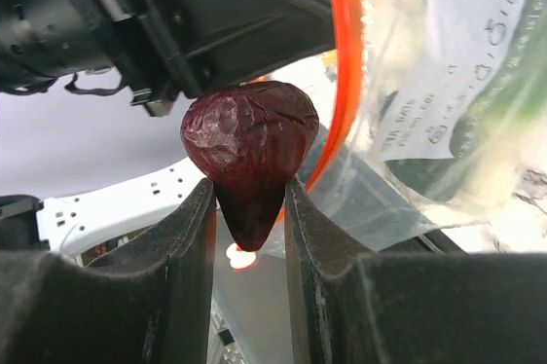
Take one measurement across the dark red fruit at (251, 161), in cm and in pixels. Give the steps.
Real span: about 4.5 cm
Endpoints: (213, 182), (318, 127)
Apparent span = sqrt((318 - 213)^2 + (182 - 127)^2) = 119 px
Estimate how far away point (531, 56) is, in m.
0.300
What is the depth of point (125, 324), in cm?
5.3
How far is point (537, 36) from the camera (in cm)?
29.6
